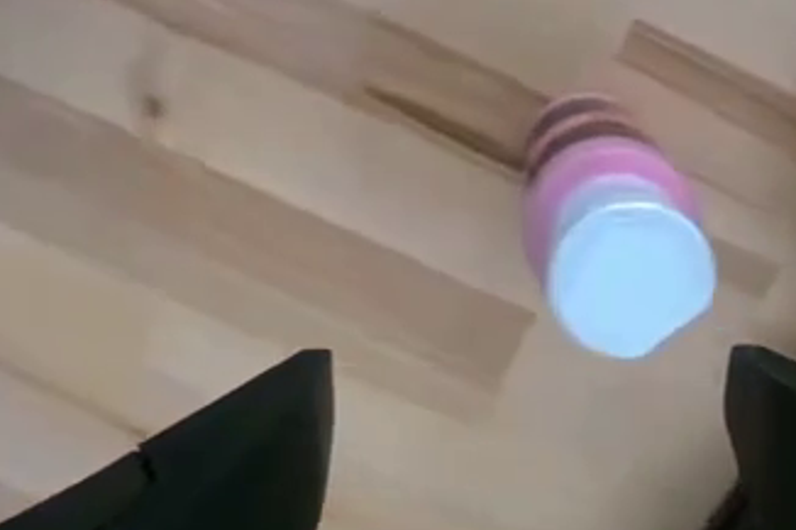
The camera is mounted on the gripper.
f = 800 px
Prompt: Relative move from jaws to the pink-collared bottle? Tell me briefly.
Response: The fingertips need to go 1 cm right, 1 cm up and 2 cm forward.

